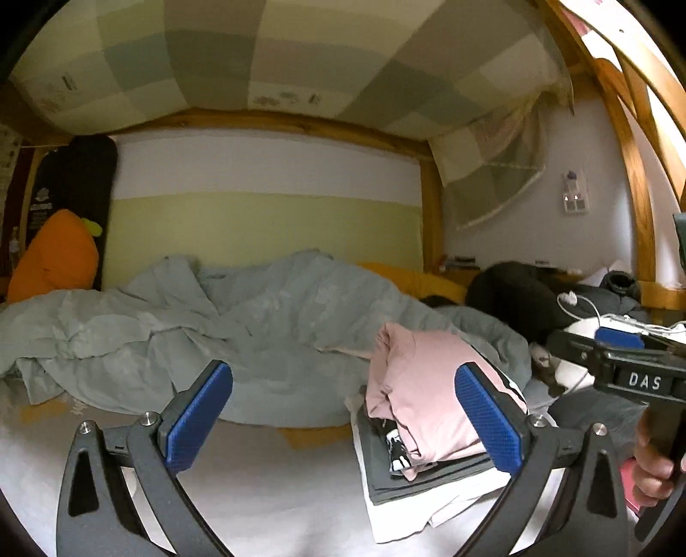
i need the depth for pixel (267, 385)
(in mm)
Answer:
roughly 415mm
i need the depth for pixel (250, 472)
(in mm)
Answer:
roughly 273mm
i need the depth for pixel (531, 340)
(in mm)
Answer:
roughly 496mm
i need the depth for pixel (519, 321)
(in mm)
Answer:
roughly 544mm
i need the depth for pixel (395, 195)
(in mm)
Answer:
roughly 1163mm
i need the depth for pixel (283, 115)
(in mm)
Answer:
roughly 871mm
